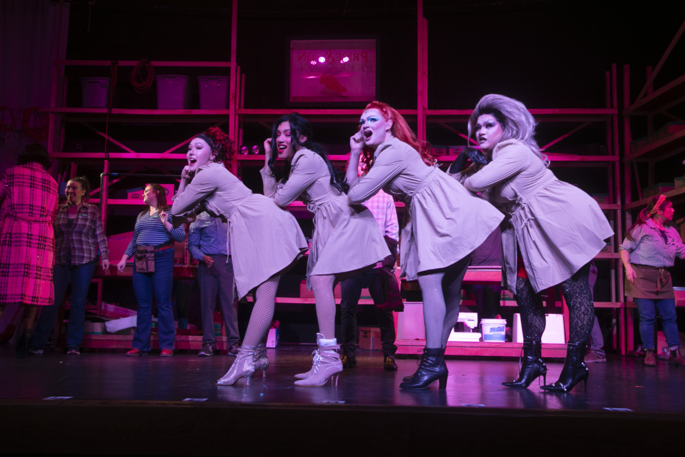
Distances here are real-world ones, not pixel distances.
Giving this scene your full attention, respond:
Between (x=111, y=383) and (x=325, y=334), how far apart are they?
2.99 feet

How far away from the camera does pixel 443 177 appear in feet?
8.07

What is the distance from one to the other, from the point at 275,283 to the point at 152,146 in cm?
466

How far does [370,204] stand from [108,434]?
2.53 meters

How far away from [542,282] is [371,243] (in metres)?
0.74

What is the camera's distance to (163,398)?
6.32 ft

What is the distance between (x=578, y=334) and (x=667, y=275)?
3015mm

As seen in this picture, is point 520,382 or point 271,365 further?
point 271,365

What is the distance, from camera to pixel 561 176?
6539 mm

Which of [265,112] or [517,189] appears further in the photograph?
[265,112]

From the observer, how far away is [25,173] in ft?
13.2

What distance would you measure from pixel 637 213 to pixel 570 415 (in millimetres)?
5102

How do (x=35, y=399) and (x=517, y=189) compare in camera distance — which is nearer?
(x=35, y=399)

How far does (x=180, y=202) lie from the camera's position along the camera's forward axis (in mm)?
2617

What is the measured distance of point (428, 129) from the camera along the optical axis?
6.60m

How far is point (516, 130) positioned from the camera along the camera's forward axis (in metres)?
2.56

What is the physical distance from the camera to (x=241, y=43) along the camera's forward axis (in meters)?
6.68

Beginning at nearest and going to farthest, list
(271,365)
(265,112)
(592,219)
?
(592,219) → (271,365) → (265,112)

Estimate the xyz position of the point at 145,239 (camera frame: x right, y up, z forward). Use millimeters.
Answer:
(-1571, -85, 4602)

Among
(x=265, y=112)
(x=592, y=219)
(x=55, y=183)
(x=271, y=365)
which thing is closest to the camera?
(x=592, y=219)

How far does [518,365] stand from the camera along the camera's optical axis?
3.67 meters

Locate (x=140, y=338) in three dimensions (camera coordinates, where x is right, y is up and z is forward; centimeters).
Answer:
(-158, -86, 452)

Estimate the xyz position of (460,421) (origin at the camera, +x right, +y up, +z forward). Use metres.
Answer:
(0.35, -0.57, 1.72)
